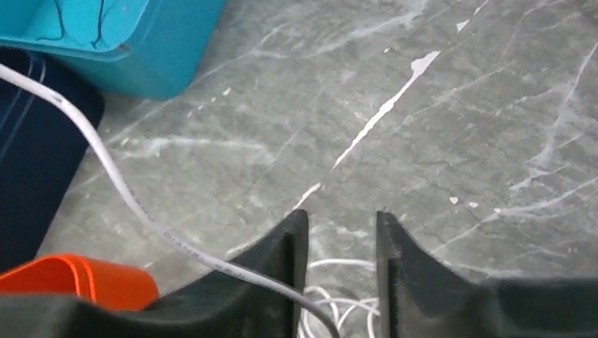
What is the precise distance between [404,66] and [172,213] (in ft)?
0.579

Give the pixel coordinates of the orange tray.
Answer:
[65, 277]

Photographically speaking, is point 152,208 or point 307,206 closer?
point 307,206

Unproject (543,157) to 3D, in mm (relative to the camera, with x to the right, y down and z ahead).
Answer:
(135, -7, 233)

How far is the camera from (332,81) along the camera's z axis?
0.298 m

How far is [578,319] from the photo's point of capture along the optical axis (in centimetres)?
3.0

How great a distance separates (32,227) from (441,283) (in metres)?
0.315

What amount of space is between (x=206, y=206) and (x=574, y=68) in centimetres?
24.0

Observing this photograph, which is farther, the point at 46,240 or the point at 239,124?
the point at 46,240

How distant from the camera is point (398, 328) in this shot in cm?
6.2

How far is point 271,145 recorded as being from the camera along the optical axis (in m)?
0.296

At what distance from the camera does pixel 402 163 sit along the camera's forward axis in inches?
10.26

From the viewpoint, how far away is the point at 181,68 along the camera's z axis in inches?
12.91

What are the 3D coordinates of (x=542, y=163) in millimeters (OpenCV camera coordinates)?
(134, -3, 232)

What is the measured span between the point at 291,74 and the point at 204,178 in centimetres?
9.1

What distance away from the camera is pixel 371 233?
25.2cm

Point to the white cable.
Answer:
(118,184)

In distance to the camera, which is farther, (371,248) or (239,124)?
(239,124)

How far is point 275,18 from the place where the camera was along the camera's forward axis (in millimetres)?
334
